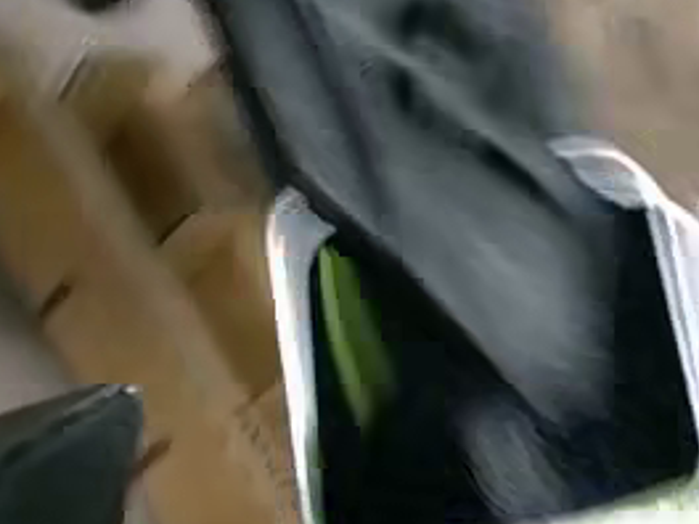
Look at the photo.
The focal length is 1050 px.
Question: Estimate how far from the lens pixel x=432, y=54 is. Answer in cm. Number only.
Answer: 12.8

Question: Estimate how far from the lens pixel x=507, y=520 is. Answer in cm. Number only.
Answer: 11.4

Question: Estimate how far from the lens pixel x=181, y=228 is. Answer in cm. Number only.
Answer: 27.2

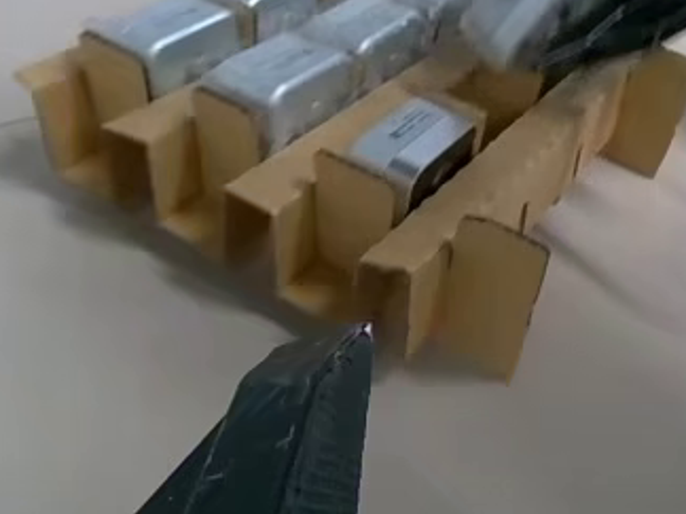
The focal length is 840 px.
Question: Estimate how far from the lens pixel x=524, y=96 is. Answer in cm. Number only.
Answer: 29.0

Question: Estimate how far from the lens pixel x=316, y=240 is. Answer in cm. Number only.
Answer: 24.6

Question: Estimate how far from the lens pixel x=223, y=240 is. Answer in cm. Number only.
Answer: 24.4

